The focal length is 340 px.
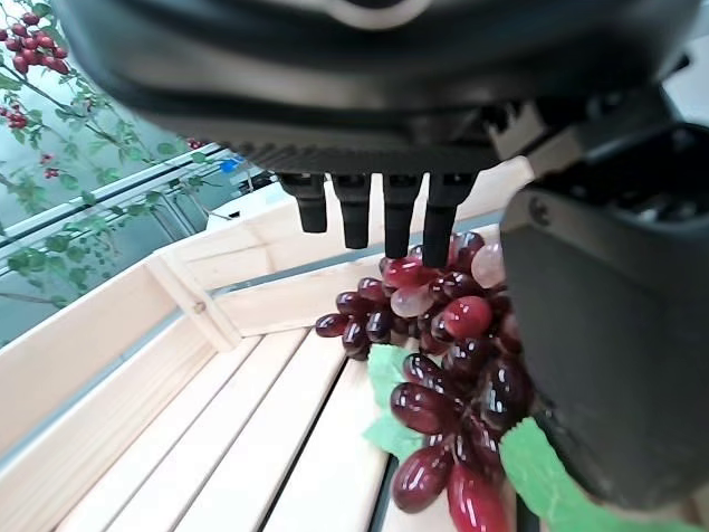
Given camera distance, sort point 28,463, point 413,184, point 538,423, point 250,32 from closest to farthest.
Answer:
point 250,32 < point 538,423 < point 413,184 < point 28,463

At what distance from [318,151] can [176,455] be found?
321 millimetres

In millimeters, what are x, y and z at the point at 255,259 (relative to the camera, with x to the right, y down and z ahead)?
(-99, -6, 345)

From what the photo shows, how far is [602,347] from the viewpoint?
5.9 centimetres

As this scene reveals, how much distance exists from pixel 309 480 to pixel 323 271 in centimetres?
17.1

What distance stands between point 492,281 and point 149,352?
1.175 feet

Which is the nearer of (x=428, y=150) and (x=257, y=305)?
(x=428, y=150)

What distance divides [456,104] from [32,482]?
411 mm

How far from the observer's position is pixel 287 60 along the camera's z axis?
0.05 m

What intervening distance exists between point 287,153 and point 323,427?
225 millimetres

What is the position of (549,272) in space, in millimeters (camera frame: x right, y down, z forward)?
(37, 1, 62)

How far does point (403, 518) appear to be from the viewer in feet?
0.54

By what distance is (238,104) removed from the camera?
0.186 ft

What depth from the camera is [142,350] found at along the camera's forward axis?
14.45 inches

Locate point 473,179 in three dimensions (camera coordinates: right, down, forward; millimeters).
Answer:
(39, -28, 109)

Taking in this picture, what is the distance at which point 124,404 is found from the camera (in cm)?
34.0

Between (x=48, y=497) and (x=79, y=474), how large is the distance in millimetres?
25

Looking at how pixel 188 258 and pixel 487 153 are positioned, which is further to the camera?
pixel 188 258

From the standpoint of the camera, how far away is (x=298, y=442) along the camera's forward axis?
0.792 ft

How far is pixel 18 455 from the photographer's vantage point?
276 millimetres

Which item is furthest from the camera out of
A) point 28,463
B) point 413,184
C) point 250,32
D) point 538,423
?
point 28,463

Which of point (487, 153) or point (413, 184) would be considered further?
point (413, 184)

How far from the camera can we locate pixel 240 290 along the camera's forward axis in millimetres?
377
